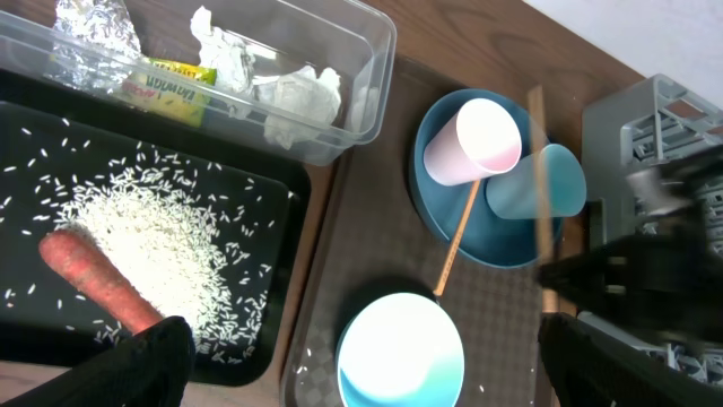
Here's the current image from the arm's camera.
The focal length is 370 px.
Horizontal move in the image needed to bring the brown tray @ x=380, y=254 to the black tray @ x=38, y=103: left.
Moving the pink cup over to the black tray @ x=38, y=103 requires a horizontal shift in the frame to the left.
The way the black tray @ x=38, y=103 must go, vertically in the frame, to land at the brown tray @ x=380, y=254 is down.
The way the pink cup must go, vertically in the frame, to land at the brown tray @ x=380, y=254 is down.
